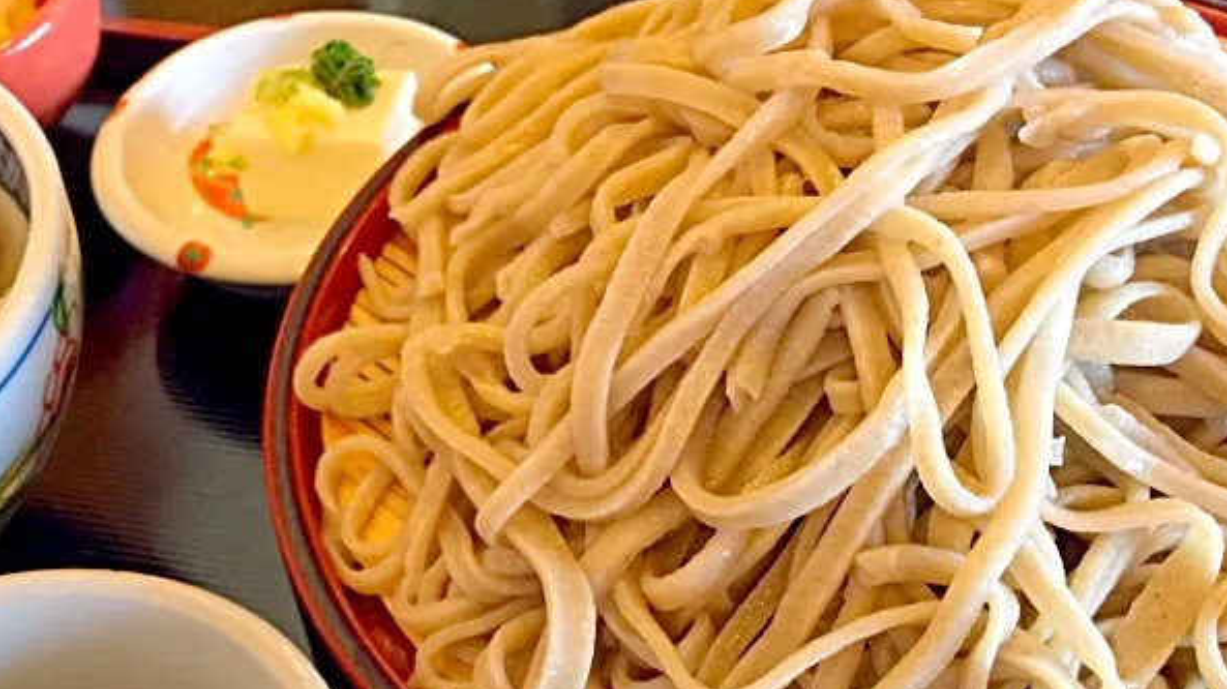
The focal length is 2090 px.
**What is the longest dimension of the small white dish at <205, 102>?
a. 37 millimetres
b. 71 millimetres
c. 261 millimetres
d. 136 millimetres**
b. 71 millimetres

